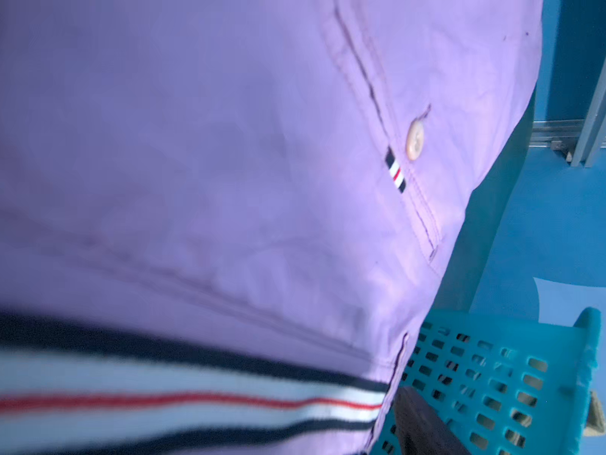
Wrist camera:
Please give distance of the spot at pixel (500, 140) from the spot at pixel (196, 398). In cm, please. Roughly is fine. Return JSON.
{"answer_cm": 22}
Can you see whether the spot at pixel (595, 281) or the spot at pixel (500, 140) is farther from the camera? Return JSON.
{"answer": "spot at pixel (595, 281)"}
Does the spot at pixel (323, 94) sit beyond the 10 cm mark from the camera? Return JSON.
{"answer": false}
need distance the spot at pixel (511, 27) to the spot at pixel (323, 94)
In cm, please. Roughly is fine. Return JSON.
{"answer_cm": 15}
